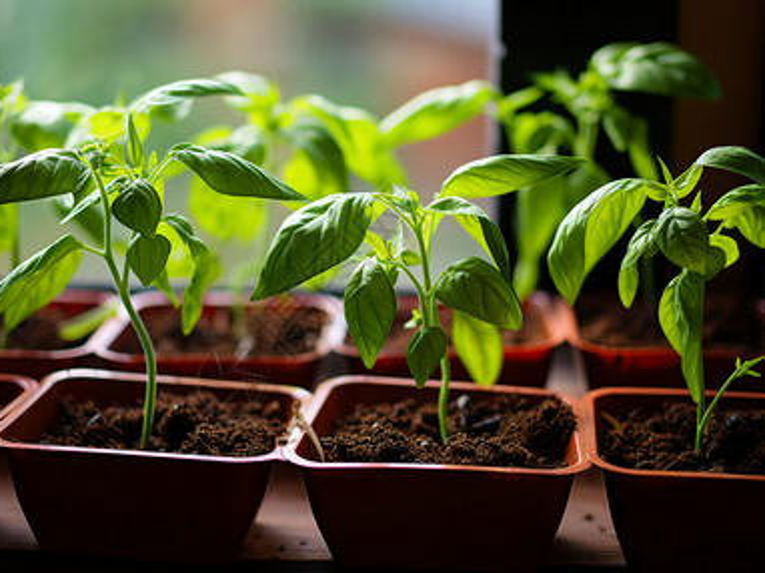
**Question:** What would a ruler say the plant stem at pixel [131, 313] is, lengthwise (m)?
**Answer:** 0.081 m

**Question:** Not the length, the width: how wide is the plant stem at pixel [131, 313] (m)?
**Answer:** 0.003 m

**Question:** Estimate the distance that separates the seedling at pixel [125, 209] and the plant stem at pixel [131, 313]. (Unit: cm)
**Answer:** 4.5 cm

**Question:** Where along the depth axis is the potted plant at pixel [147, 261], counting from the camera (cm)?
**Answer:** 45.1 cm

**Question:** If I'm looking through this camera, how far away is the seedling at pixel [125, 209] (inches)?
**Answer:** 17.4 in

